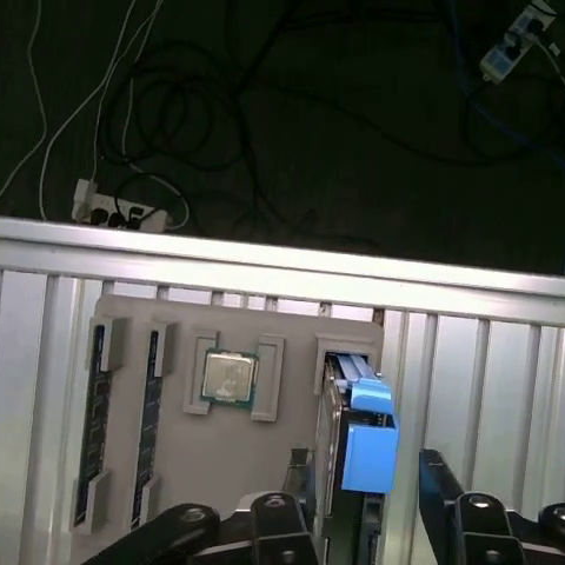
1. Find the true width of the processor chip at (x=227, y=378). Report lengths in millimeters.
Somewhere near 34 mm.
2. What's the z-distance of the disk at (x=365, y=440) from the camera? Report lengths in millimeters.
Estimated at 186 mm.
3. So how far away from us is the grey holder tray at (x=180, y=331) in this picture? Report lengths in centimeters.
32.9 cm from the camera.
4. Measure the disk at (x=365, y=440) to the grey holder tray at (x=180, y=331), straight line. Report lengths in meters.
My estimate is 0.192 m.
